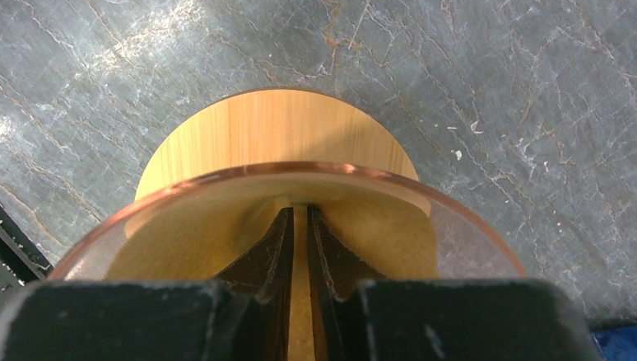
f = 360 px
Range to the spot at <532, 22> in centimetres? No need to be exact.
=> 26
How do the spot at <299, 121> and the spot at <133, 135> compare, which is closer to the camera?
=> spot at <299, 121>
From where this photo was taken, how far away is the spot at <487, 43> in centimetres? No need to be exact.
=> 26
What's the camera depth reading for the spot at <6, 8> in centimetres? No need to be exact.
=> 23
depth from camera for the spot at <155, 132>
(in centimetres) No need to be exact.
=> 27
Please tell me the depth of the spot at <497, 23> as seen from the camera. (in centimetres) No need to be exact.
=> 26
